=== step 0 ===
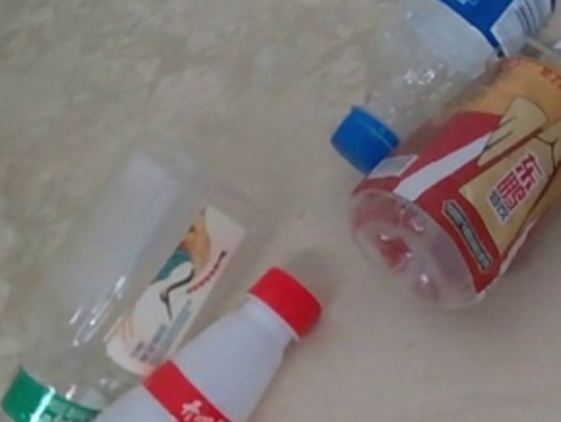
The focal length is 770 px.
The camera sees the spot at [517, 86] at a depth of 11.5 inches.
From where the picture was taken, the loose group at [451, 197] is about 10.5 inches away.
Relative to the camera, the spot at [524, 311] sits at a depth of 12.0 inches.
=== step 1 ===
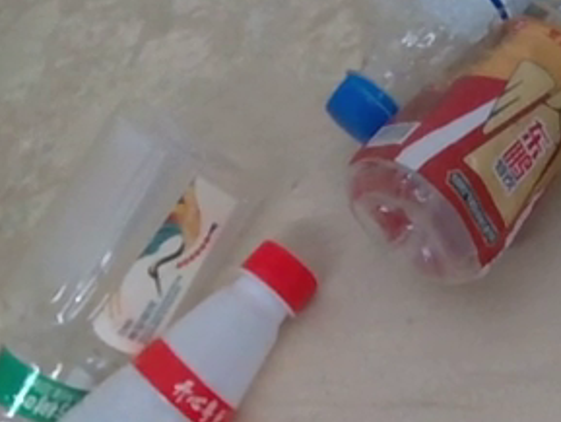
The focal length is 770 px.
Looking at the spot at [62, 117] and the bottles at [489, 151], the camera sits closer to the bottles at [489, 151].
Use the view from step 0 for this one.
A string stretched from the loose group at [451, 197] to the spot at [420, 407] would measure 3.7 inches.
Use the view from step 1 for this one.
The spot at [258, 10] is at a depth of 16.3 inches.
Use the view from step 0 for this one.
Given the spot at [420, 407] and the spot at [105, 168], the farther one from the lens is the spot at [105, 168].
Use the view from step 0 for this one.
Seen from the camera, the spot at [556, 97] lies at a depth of 11.4 inches.
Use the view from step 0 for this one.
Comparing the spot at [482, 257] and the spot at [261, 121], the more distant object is the spot at [261, 121].
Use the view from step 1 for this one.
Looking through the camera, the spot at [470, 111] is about 10.4 inches away.
